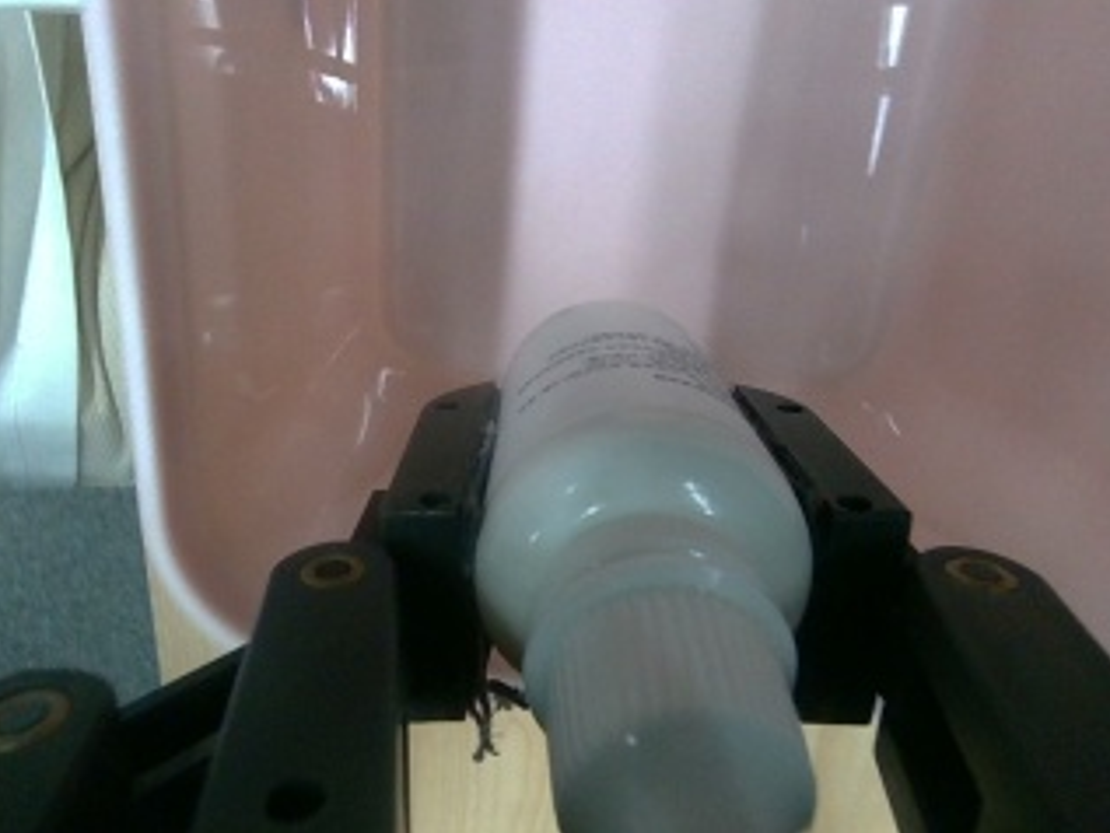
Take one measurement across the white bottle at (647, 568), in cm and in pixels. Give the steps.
Actual span ≈ 3.2 cm
Edges: (477, 568), (810, 568)
Span in pixels = 810 − 477 = 333 px
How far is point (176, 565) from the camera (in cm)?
10.1
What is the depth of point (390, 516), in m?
0.076
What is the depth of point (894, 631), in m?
0.075
